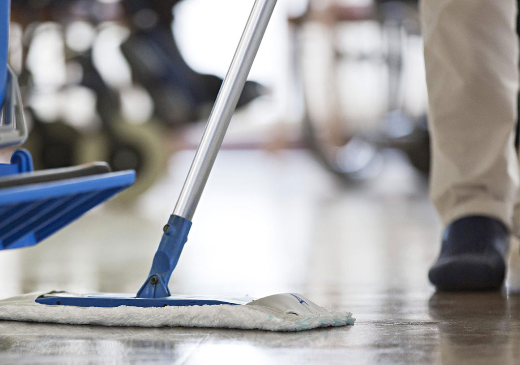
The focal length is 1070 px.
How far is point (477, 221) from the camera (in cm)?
191.6
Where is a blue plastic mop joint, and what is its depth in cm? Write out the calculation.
Pixel: (166, 258)
Edges: (150, 297), (182, 217)
Apparent size = sqrt((182 - 150)^2 + (297 - 217)^2) = 86 px
Real size: about 11.5 cm
Depth = focal length * real size / apparent size = 1070 * 11.5 / 86 = 143.1 cm
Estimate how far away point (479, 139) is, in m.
1.95
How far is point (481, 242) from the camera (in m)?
1.84
